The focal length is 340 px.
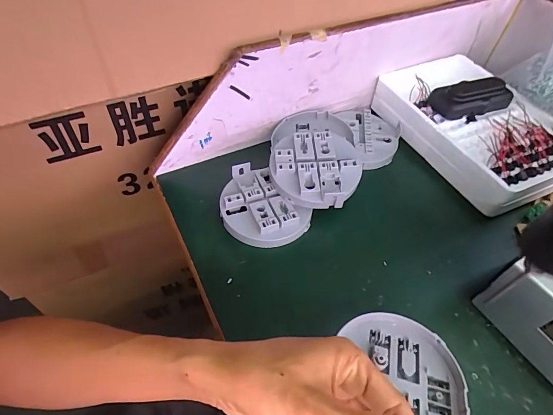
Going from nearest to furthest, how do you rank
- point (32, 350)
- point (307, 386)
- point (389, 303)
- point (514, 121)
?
point (307, 386)
point (32, 350)
point (389, 303)
point (514, 121)

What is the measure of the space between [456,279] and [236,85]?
309 mm

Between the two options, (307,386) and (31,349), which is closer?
(307,386)

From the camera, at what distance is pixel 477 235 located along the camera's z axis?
39.3 cm

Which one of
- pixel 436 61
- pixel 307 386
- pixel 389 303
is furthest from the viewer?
pixel 436 61

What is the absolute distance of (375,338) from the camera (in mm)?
305

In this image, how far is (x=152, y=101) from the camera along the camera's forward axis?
0.426m

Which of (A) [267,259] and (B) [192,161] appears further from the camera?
(B) [192,161]

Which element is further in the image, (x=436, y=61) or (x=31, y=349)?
(x=436, y=61)

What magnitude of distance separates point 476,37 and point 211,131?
1.451 ft

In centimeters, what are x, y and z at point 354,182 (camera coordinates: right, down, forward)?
(8.6, -2.8, 38.2)

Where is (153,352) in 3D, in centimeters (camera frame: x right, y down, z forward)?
(-8.7, 10.3, 23.8)

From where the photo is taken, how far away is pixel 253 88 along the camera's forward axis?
39.6 cm

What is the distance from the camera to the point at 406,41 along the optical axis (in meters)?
0.465

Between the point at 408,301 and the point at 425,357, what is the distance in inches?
2.22

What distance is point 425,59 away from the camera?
0.516 m

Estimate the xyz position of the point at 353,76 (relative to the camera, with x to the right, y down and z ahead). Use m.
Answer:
(0.103, -0.176, 0.466)

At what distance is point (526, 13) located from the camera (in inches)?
21.46

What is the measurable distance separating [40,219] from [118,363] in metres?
0.343

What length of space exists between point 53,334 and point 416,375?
298 mm

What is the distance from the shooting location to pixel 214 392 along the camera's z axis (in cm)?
21.4

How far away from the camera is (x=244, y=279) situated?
0.343 metres

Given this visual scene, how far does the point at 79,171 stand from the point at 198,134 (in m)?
0.183
